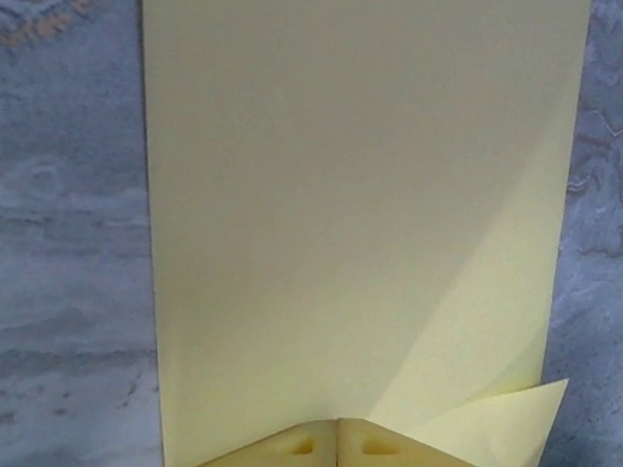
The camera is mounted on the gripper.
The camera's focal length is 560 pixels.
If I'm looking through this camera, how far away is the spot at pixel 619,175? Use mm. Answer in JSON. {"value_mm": 160}
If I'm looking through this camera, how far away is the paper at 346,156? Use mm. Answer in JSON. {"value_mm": 87}
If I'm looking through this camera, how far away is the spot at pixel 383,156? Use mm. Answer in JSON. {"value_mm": 92}
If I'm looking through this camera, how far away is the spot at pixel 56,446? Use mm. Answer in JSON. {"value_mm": 64}
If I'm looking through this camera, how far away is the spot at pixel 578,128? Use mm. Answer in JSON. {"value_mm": 138}
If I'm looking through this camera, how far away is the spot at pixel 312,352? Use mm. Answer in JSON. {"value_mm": 88}
